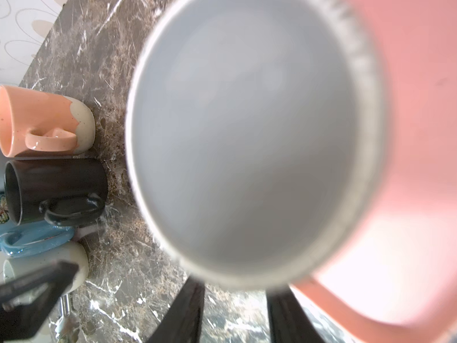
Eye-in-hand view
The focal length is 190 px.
The blue butterfly mug at pixel (27, 239) is the target. Does the pink tray at pixel (422, 265) need to go farther from the camera or closer to it to reach it? Answer with one word. Format: JSON
Answer:
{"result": "farther"}
which way to slide the blue butterfly mug at pixel (27, 239) so it lines up with the gripper, left or right in the photo? Format: JSON
Answer:
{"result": "right"}
Keeping the camera still, which direction would the white mug at pixel (70, 252) have to move to be centred left-to-right in the image? Answer left or right. Format: JSON
Answer:
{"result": "right"}
is the blue butterfly mug at pixel (27, 239) left or right of the pink tray at pixel (422, 265) in this picture? Format: JSON
Answer:
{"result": "left"}
